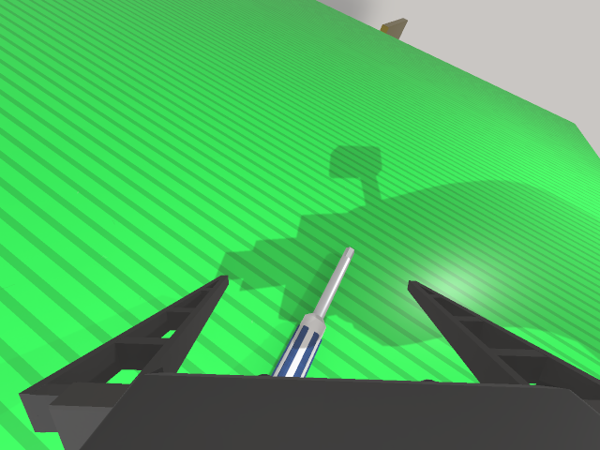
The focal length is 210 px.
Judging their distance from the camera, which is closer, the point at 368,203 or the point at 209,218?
the point at 209,218

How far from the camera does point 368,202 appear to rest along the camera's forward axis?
0.696 ft

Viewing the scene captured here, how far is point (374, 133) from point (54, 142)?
1.089ft

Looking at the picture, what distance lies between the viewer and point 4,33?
226mm

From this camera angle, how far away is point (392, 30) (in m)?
1.892

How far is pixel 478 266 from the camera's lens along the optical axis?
0.651ft

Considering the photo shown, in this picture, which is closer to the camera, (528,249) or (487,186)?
(528,249)

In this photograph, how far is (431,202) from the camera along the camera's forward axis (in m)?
0.237

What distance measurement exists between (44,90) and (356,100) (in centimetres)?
36.9

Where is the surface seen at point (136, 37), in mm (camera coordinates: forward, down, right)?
(288, -260, -226)

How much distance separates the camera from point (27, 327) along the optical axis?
0.104 m

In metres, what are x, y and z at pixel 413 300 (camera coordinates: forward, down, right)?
(0.162, 0.059, 0.089)

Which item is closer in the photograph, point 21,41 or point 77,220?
point 77,220

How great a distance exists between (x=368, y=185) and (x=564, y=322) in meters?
0.210

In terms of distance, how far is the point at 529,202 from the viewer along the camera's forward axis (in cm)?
28.7

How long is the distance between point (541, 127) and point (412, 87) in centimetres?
35.2

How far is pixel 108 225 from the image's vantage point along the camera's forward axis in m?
0.140
